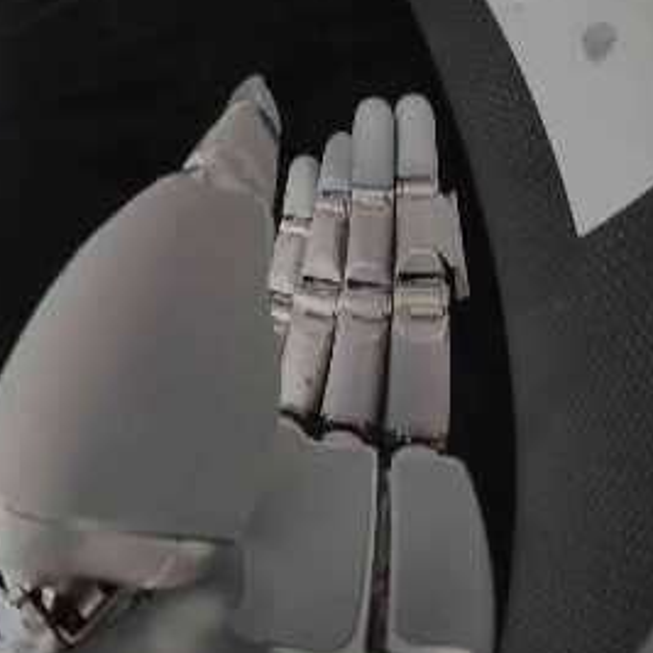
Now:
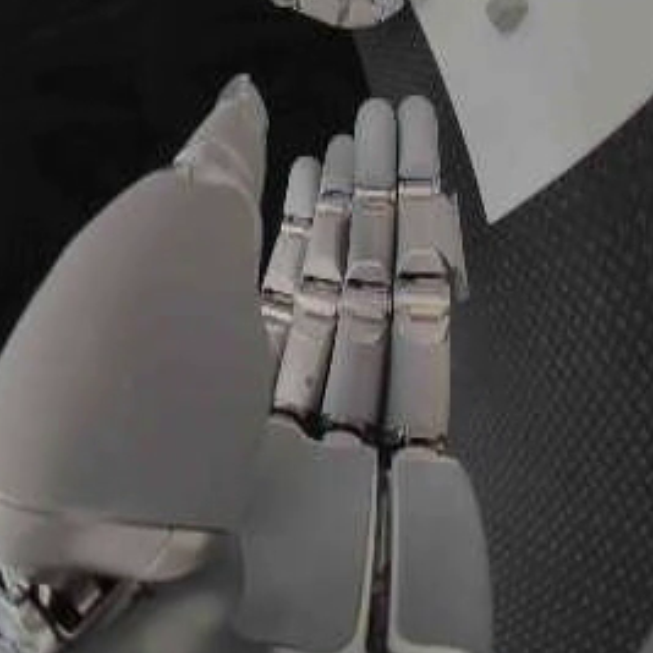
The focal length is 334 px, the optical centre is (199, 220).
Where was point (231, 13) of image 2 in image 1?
[286, 23]
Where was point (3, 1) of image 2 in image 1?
[50, 20]
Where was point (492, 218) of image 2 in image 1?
[582, 232]
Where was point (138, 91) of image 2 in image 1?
[197, 106]
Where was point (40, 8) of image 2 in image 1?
[89, 26]
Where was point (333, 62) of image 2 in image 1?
[393, 69]
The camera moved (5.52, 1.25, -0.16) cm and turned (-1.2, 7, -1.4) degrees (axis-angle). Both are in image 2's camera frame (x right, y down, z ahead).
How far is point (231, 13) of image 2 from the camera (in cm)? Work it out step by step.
Match in image 1: (286, 23)
Lens distortion: too large to triangulate
Depth ≈ 82.1 cm
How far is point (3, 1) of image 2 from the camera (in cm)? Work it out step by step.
Match in image 1: (50, 20)
Lens distortion: too large to triangulate
Depth ≈ 112.8 cm
